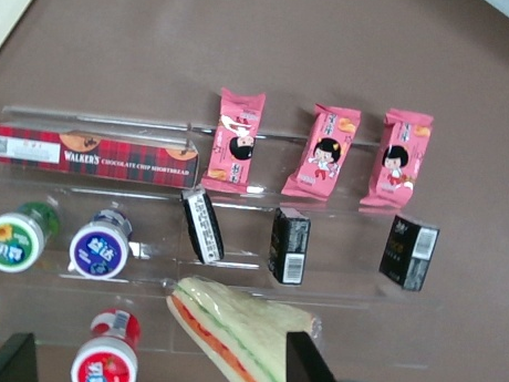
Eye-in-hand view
How far off is the sandwich located at (239, 328) from whoever took this picture?
~37.7 centimeters.
Set the gripper width for the black box located at (412, 239): how wide is it?
~4.7 centimeters.
Between the black box located at (412, 239) and the sandwich located at (239, 328), what's the distance?
~21.9 centimeters.
So how long's the black box located at (412, 239)?
~7.0 centimeters.
